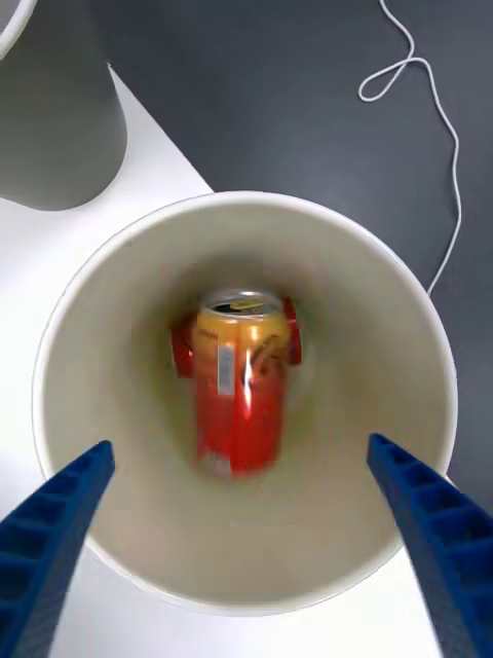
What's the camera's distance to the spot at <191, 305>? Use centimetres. around 36.7 centimetres
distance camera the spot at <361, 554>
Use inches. around 7.8 inches
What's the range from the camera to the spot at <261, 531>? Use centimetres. around 24.8 centimetres
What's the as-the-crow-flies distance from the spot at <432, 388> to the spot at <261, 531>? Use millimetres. around 135 millimetres
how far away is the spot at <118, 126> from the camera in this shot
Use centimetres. around 36.7 centimetres
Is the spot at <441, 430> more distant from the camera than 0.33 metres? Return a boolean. false
